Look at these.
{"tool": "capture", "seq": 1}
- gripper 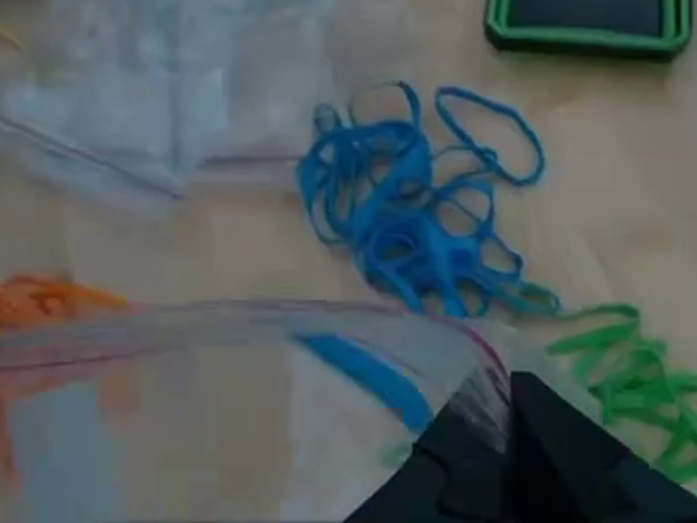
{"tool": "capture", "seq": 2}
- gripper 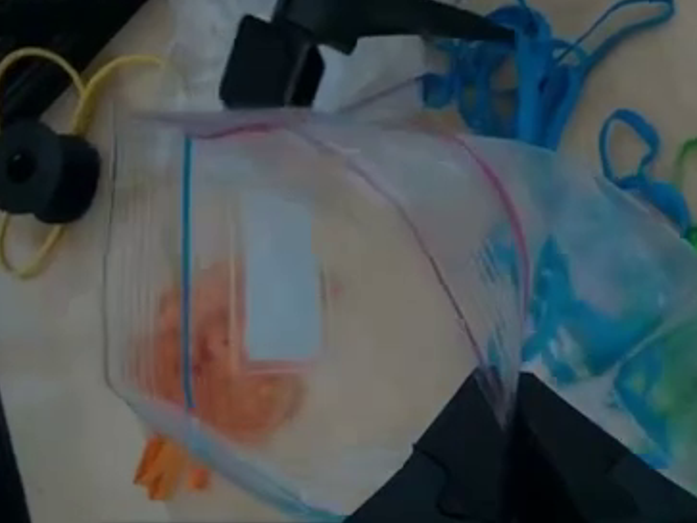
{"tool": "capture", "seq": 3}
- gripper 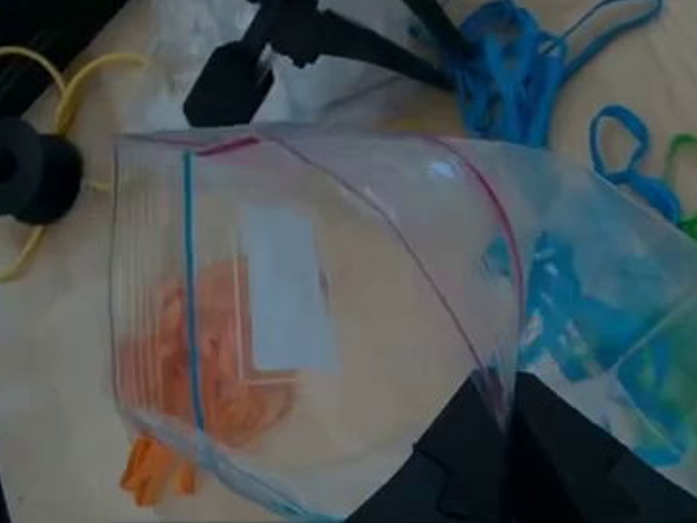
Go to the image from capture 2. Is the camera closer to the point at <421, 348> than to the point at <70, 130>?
yes
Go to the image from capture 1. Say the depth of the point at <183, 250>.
Looks like 0.354 m.
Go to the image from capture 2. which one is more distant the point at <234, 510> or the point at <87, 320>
The point at <87, 320>, it's more distant.
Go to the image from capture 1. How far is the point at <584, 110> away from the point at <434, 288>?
I'd say 0.138 m.
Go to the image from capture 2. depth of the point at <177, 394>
The point at <177, 394> sits about 0.388 m away.
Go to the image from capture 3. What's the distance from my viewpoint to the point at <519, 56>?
Estimated at 0.305 m.
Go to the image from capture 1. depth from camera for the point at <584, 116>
0.339 m, roughly.
